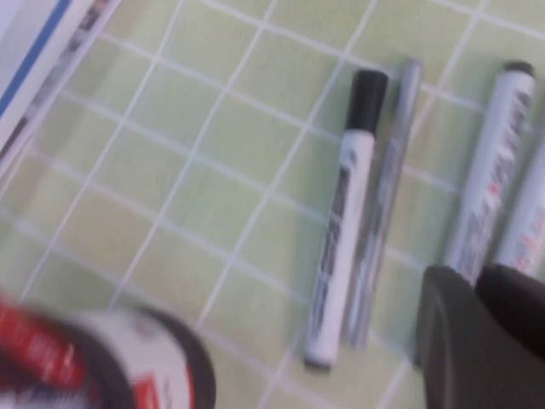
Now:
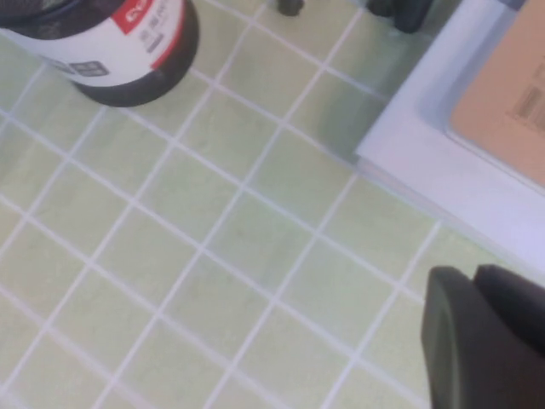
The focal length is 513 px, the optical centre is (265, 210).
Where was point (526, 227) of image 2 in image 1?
out of view
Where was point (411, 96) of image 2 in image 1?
out of view
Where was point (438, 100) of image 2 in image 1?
out of view
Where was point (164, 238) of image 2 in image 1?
out of view
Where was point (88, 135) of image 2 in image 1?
out of view
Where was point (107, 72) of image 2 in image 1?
out of view
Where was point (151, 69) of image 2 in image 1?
out of view
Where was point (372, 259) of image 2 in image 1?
out of view
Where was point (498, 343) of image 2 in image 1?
on the gripper
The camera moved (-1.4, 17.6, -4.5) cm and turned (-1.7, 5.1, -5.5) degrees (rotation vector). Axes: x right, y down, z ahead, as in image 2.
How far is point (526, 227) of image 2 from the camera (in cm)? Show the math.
Match in image 1: out of view, so can't triangulate
Depth ≈ 23.2 cm
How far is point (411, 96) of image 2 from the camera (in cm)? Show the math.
Match in image 1: out of view, so can't triangulate
Depth ≈ 24.9 cm
